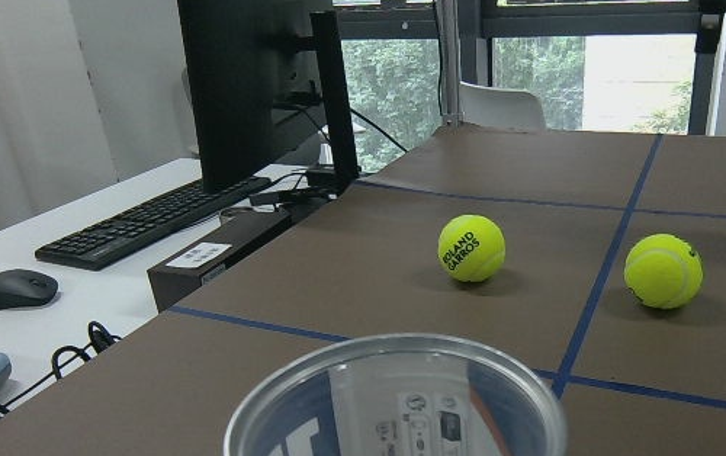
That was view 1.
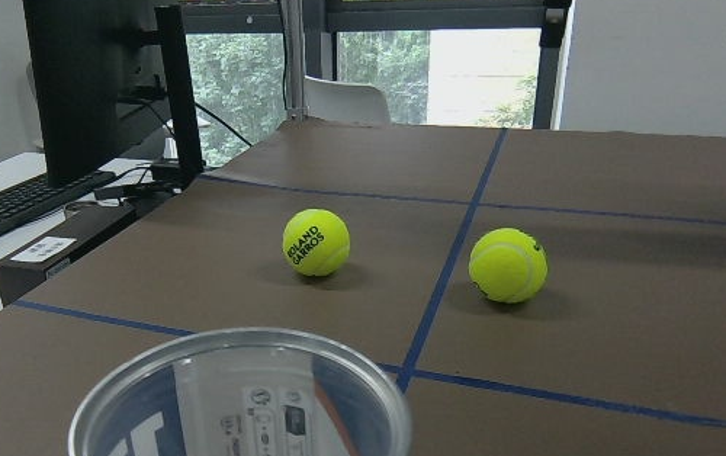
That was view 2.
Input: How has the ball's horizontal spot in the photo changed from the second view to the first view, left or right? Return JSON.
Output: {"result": "right"}
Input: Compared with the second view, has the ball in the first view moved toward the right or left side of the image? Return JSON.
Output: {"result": "right"}
